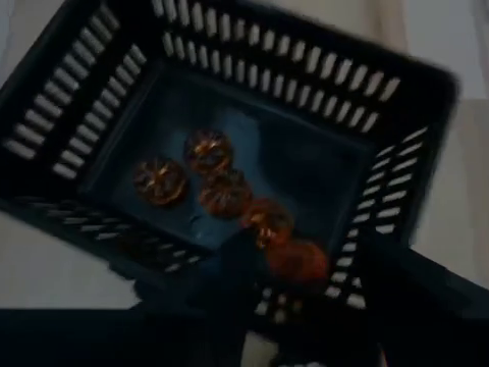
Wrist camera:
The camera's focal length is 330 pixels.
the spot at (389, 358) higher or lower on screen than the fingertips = lower
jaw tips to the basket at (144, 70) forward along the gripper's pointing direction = 8.8cm
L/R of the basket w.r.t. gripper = left
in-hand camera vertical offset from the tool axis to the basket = 5.1cm up
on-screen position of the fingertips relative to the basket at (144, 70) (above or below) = below
